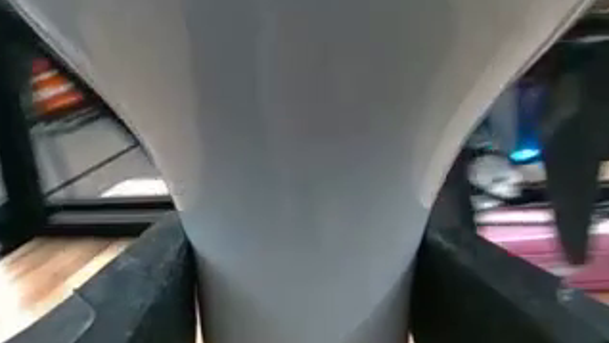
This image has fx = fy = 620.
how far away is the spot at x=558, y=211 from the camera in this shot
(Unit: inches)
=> ~9.0 inches
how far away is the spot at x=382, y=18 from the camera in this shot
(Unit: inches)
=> ~2.4 inches
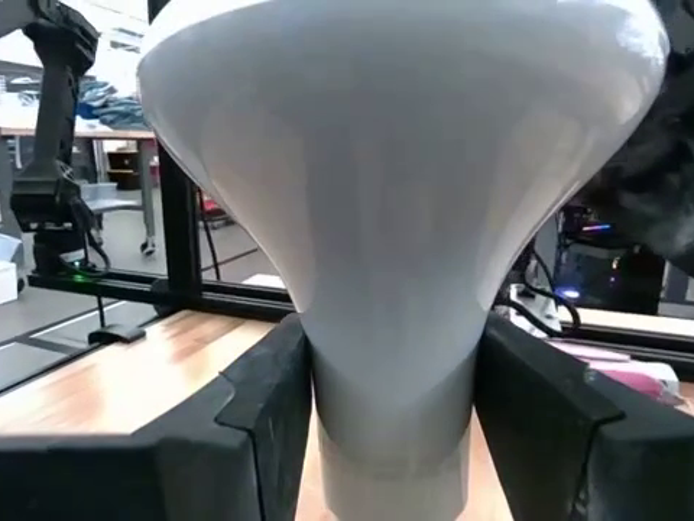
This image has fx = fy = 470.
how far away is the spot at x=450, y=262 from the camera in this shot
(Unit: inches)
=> ~2.8 inches
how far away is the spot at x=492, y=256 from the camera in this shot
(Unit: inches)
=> ~2.9 inches
